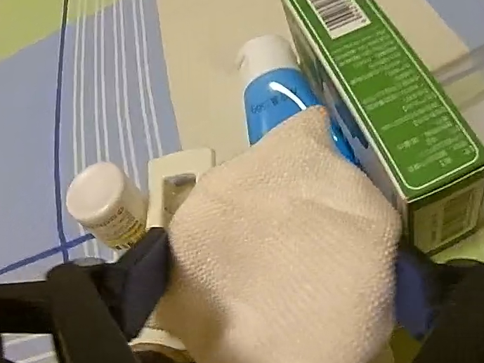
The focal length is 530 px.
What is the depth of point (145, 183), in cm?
24.6
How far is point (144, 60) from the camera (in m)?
0.299
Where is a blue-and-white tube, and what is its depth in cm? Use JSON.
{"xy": [275, 86], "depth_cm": 22.7}
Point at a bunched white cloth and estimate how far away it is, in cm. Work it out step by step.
Position in the image: (288, 241)
Edges: (169, 235), (395, 252)
Size in the image = √((395 - 169)² + (252 - 235)²) = 227 px
Physical size ≈ 6.2 cm
Depth = focal length × physical size / size in the image = 530 × 6.2 / 227 = 14.5 cm
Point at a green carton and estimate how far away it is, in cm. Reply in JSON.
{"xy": [378, 102], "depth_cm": 17.0}
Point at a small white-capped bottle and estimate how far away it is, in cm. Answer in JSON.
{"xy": [105, 203], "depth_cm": 19.1}
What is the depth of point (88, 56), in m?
0.318
